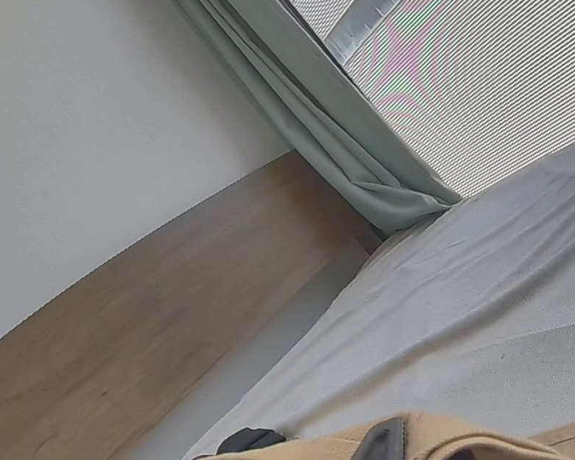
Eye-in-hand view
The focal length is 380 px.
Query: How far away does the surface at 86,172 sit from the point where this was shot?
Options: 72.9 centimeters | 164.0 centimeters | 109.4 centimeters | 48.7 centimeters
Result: 109.4 centimeters
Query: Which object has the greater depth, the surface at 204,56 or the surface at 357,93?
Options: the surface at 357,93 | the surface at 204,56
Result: the surface at 204,56
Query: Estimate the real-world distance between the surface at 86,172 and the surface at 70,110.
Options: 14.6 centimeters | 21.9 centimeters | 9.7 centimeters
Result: 21.9 centimeters
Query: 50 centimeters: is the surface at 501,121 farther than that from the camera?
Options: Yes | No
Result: Yes
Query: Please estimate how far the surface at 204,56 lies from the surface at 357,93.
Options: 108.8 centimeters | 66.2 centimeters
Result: 66.2 centimeters
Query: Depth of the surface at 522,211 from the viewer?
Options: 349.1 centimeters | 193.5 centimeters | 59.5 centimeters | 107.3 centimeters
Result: 59.5 centimeters
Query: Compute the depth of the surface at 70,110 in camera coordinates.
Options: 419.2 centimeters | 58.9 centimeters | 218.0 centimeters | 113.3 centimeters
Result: 113.3 centimeters
